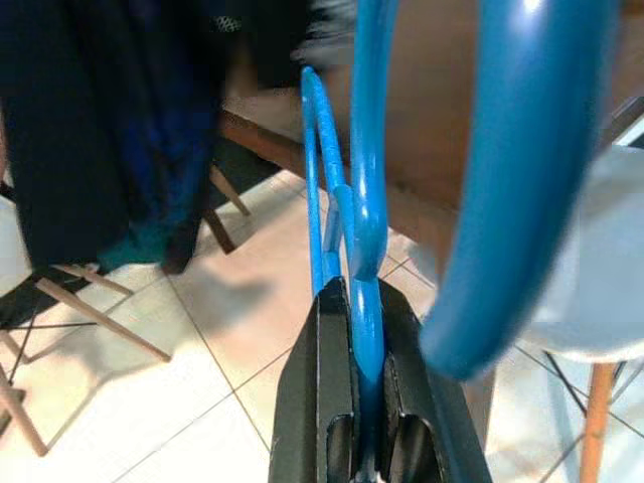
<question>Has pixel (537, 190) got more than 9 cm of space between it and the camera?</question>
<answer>no</answer>
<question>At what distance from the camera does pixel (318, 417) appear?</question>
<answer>about 6.4 cm</answer>
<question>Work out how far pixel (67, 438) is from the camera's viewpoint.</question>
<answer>about 106.7 cm</answer>
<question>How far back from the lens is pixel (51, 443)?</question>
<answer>about 107.1 cm</answer>
